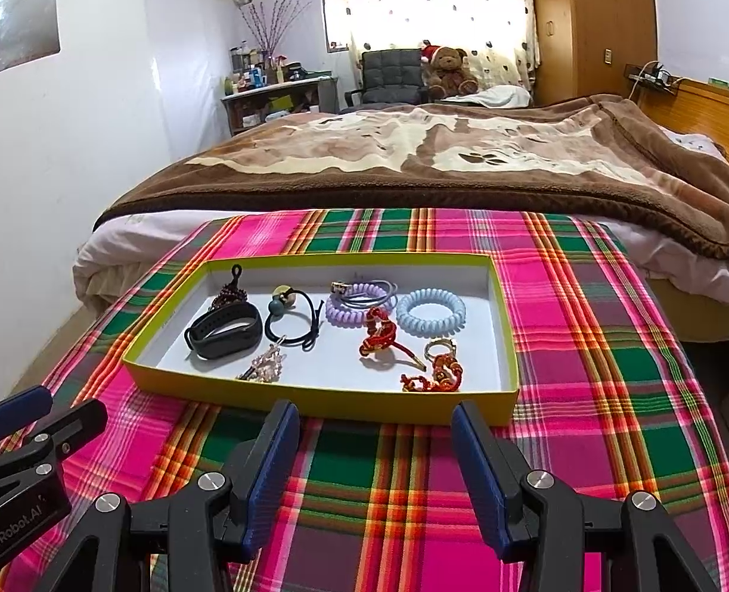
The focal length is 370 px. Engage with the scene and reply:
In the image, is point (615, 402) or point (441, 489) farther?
point (615, 402)

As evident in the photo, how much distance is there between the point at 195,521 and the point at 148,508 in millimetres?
18

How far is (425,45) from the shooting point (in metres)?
2.164

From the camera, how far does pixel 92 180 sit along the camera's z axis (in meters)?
1.256

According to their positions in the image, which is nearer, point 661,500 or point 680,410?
point 661,500

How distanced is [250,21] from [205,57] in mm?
586

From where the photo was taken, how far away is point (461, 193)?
0.567m

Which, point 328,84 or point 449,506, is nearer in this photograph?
point 449,506

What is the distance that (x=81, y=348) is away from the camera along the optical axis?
30.0cm

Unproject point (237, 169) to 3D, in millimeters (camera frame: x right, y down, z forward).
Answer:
(-324, -326, 862)

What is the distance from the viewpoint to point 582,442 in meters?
0.181

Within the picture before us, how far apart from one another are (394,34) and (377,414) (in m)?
2.777

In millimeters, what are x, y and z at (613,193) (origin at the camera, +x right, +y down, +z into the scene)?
(416, -180, 500)

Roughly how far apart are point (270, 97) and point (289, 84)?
0.773ft

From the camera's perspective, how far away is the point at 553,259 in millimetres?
343

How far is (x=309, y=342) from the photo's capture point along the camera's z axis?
0.909 ft

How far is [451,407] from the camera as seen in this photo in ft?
0.638

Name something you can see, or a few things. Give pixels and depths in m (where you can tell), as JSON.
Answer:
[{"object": "black wristband", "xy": [225, 330]}, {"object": "black hair tie", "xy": [295, 320]}, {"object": "shallow yellow tray", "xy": [328, 398], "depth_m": 0.204}, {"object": "purple coil tie", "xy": [354, 308]}, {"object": "light blue coil tie", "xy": [430, 311]}]
